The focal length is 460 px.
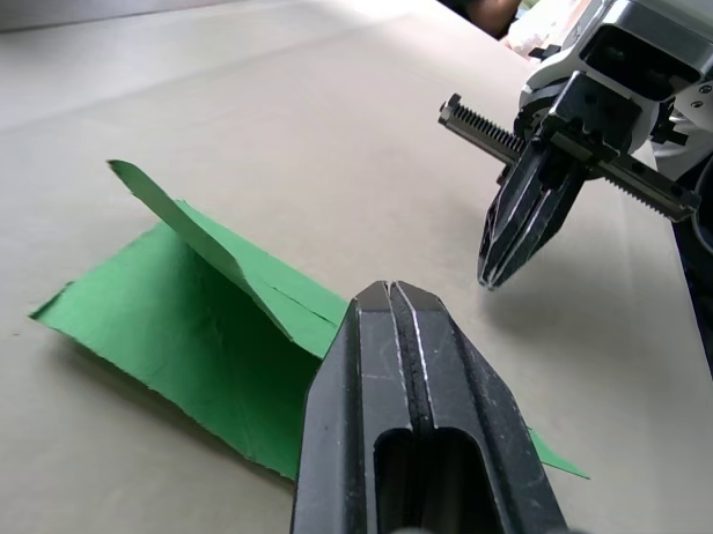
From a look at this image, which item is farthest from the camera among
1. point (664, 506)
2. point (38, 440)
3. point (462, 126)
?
point (462, 126)

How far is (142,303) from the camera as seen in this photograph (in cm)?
13.9

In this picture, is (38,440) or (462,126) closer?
(38,440)

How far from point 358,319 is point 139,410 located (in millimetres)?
83

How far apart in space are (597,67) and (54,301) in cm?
22.5

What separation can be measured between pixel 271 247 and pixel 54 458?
0.10 m

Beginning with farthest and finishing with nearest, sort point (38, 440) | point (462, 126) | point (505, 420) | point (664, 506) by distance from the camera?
point (462, 126) > point (664, 506) > point (38, 440) > point (505, 420)

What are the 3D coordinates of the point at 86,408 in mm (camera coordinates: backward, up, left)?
(-118, -37, 71)

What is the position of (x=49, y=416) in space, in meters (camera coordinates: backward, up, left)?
(-0.114, -0.038, 0.078)

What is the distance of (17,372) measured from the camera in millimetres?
117

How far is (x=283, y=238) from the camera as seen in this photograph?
0.20 metres

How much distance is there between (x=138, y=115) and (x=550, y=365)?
8.91 inches

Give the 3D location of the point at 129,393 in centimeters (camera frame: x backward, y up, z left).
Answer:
(-12.4, -3.5, 6.3)

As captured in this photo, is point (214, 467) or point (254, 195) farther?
point (254, 195)

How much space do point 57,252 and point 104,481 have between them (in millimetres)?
73

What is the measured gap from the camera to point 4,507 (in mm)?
102

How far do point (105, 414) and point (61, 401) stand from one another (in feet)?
0.04

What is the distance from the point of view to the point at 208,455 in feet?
0.40

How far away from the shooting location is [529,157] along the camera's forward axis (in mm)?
209

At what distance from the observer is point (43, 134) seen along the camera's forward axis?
18.2cm

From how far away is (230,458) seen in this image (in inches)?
4.87

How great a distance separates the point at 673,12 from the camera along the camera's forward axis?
0.577 feet

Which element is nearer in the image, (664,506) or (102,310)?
(102,310)
